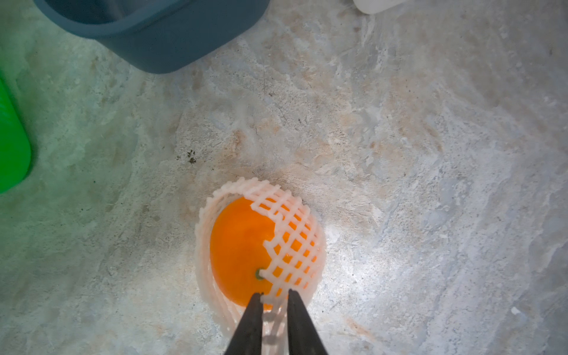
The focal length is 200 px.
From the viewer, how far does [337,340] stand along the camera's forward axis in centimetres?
16.8

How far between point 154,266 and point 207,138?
4.50 inches

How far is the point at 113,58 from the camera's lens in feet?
0.561

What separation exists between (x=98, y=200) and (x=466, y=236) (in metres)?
0.314

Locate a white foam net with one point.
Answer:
[292,233]

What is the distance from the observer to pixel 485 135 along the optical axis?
16.0 cm

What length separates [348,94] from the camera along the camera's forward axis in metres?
0.164

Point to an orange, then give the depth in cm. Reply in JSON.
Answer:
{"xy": [240, 246], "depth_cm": 11.3}

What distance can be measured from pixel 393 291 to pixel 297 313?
0.132m

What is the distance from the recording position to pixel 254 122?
16.8 cm

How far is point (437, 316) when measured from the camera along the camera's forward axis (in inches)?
6.47

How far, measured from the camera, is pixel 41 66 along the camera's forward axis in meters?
0.174

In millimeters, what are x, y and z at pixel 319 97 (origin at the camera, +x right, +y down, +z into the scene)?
(35, -67, 165)

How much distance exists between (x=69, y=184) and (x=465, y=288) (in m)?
0.348

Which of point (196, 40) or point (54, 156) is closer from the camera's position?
point (196, 40)

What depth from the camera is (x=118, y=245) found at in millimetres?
175

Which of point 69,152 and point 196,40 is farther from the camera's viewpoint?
point 69,152

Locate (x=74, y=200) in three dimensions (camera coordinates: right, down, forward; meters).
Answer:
(-0.180, 0.014, 0.176)
